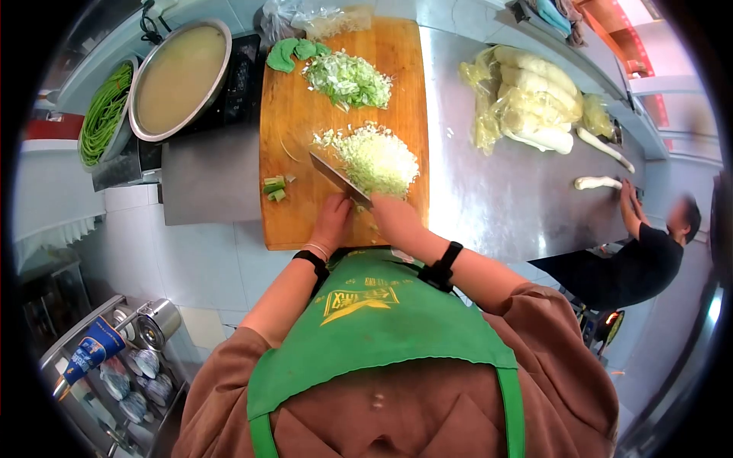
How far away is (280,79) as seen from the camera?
0.483 meters

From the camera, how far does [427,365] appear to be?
0.161 metres

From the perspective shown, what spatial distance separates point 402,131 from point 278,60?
387 millimetres

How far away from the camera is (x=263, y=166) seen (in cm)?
51.8

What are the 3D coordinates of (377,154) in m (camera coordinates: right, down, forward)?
(0.014, -0.177, 0.532)

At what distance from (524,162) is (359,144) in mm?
587

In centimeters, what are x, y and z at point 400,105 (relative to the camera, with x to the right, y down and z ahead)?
(7.4, -31.8, 54.2)

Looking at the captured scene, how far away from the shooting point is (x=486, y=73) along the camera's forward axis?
21.20 inches

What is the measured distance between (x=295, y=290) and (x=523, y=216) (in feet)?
2.436

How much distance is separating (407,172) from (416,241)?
0.786 feet

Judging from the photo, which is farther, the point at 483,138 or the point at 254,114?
the point at 483,138

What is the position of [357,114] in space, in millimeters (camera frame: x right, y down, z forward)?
(-35, -287, 534)

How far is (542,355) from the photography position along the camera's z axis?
0.582 feet

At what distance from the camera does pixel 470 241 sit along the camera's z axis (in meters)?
0.677

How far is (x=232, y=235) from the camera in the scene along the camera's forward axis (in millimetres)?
1264

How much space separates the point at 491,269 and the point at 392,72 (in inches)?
20.81

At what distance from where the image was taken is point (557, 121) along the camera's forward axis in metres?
0.498

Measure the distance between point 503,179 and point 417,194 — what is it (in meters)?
0.321

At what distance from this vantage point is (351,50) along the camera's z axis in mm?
496
